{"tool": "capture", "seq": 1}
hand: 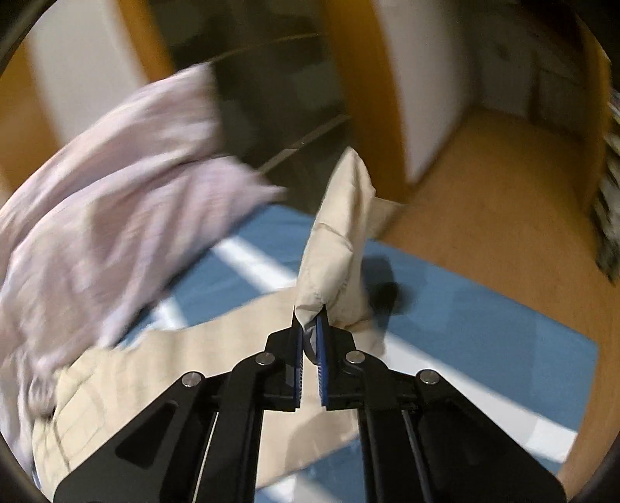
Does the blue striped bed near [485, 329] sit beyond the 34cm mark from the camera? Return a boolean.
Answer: false
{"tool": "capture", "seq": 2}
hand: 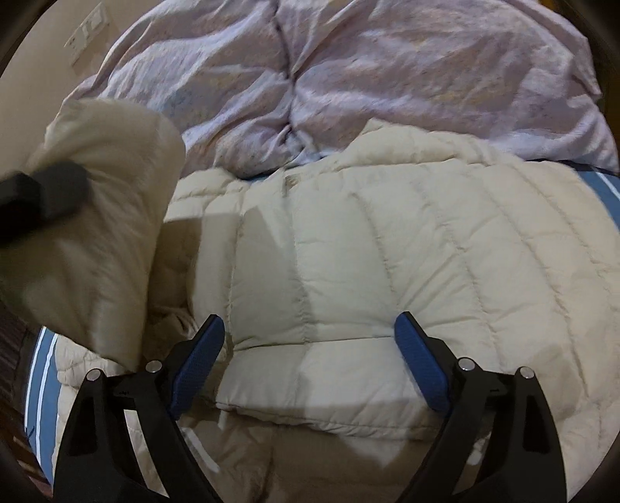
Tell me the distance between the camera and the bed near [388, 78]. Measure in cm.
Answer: 19.1
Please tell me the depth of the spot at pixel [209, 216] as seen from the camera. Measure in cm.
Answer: 21.0
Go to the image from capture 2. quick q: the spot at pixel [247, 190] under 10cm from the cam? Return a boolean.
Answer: false
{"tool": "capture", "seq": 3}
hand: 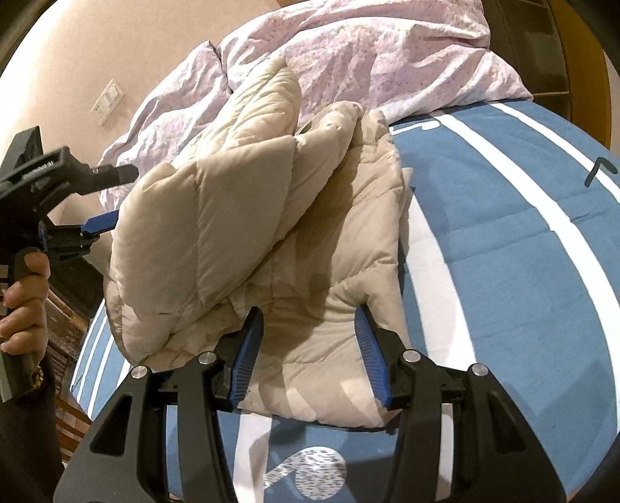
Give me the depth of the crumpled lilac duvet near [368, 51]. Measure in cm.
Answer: 27.8
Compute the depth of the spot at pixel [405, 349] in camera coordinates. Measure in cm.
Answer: 8.1
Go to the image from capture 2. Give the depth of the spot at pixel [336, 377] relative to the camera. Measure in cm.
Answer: 10.0
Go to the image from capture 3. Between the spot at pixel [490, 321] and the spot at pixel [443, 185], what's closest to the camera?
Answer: spot at pixel [490, 321]
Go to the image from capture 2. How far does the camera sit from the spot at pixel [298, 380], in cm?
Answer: 10.2
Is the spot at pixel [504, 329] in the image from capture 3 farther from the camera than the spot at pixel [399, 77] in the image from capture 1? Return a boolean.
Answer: false
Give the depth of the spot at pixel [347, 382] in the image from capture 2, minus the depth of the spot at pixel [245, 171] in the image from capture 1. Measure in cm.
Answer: -23.0
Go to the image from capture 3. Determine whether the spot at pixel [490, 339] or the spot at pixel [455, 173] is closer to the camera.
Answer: spot at pixel [490, 339]
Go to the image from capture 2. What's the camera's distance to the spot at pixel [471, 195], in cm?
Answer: 14.0
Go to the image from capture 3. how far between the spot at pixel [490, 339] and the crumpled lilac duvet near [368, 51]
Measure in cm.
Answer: 41.9
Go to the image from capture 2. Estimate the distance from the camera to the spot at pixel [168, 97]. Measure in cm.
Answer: 22.3
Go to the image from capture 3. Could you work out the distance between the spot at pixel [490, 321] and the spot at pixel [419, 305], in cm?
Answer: 5.0
